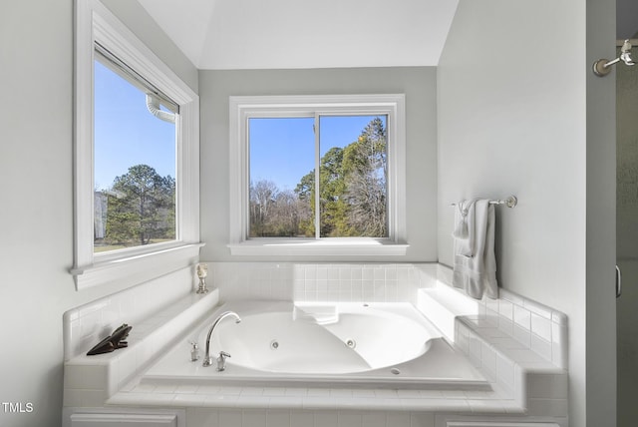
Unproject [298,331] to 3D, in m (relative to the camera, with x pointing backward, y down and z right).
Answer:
(-2.12, 0.82, -0.14)

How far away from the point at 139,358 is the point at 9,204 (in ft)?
2.63

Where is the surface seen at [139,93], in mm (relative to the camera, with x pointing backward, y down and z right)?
(-1756, -690, -1034)

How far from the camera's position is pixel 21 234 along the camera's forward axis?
1.00 m

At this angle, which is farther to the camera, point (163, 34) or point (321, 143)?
point (321, 143)

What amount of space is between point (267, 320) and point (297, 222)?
0.79 meters

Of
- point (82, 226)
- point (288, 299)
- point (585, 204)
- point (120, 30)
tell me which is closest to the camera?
point (585, 204)

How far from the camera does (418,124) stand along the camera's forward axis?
2340 mm

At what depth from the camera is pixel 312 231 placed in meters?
2.50

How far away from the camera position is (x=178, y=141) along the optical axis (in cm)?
223

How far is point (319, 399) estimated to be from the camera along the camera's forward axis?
118 cm

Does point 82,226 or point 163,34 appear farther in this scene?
point 163,34

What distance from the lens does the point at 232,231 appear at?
2.37 m

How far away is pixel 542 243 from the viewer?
122 cm

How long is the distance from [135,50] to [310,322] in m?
1.91

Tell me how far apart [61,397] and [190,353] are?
48 cm

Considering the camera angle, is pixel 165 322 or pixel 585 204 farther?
pixel 165 322

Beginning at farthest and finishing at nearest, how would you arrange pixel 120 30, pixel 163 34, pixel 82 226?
pixel 163 34 > pixel 120 30 > pixel 82 226

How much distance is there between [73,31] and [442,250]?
2373 mm

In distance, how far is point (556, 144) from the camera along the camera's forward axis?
1.16m

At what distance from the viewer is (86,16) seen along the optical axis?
1254mm

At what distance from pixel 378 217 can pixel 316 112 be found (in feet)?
3.25

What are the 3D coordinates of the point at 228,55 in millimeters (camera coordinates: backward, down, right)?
(-2254, -1165, -665)
